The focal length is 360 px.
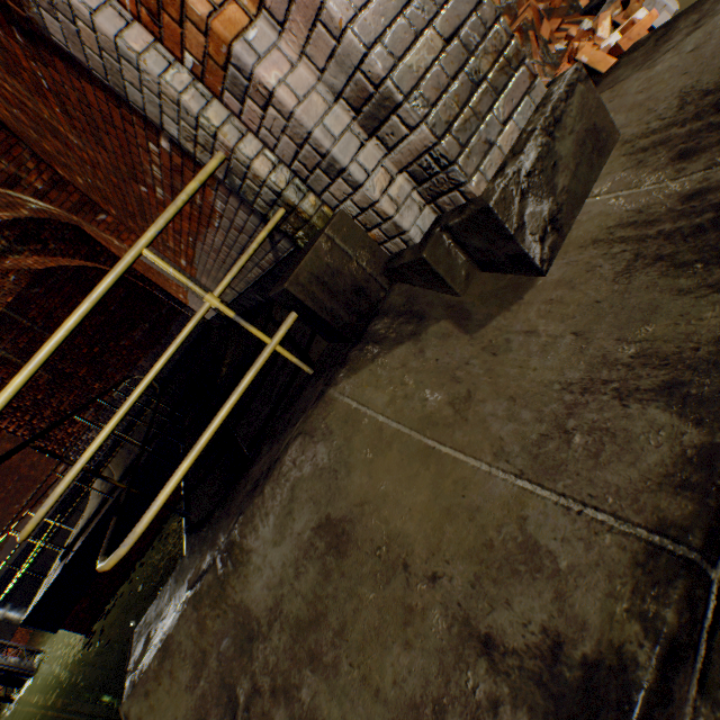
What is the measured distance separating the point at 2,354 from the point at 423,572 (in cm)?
1165

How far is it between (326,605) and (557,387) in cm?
107

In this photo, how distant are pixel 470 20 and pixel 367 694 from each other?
2.32 m

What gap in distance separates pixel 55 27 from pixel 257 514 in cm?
234

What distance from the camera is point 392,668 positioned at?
1.01 m

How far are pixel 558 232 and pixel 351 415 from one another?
3.84ft

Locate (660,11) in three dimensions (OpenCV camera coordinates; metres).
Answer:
(2.06, -2.38, 2.46)

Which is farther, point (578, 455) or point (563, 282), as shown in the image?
point (563, 282)

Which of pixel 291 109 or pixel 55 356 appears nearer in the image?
pixel 291 109

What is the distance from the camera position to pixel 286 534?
145 centimetres

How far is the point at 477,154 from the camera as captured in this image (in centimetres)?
144

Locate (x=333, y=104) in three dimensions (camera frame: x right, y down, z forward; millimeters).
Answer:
(-107, -1037, 1458)

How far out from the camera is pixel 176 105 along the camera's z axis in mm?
1637

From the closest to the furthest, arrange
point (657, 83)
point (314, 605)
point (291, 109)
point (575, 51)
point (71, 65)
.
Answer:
1. point (314, 605)
2. point (291, 109)
3. point (657, 83)
4. point (71, 65)
5. point (575, 51)

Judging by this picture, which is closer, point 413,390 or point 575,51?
point 413,390

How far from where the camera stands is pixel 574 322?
4.15ft

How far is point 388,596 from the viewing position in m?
1.13

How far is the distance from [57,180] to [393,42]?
600 centimetres

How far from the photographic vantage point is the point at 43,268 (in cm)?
893

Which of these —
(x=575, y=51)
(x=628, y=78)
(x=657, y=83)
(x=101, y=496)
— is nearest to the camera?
(x=657, y=83)

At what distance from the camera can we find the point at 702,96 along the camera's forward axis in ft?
4.86

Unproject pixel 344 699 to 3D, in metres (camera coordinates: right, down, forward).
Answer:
(-0.04, 0.98, 1.04)

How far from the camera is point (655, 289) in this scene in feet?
3.70
